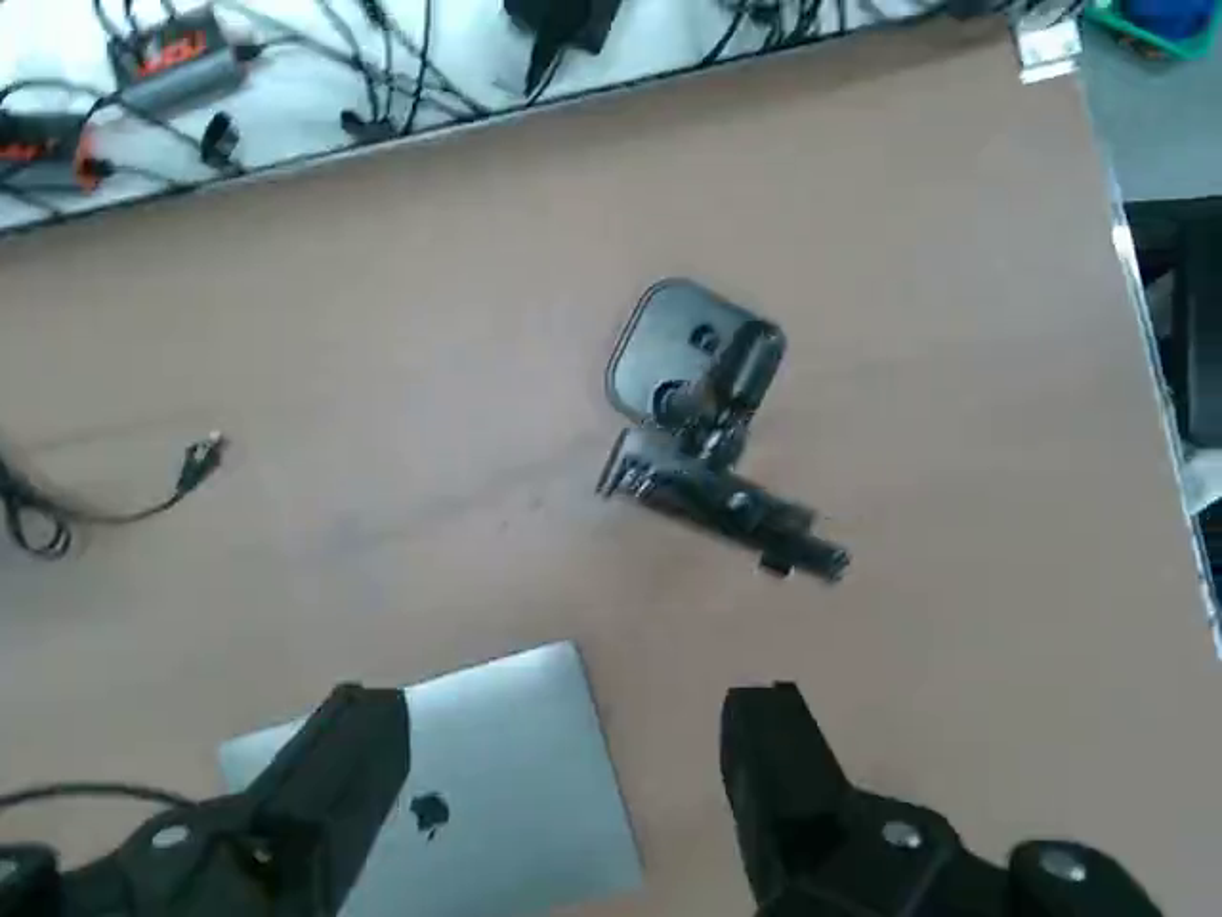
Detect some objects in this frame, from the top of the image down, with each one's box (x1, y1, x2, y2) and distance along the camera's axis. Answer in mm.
black power adapter: [107, 8, 246, 111]; 584 mm
black power adapter: [0, 111, 95, 193]; 589 mm
black cable: [82, 157, 195, 191]; 597 mm
black cable: [0, 434, 227, 560]; 594 mm
silver laptop: [220, 642, 642, 917]; 602 mm
black cable: [0, 781, 197, 812]; 595 mm

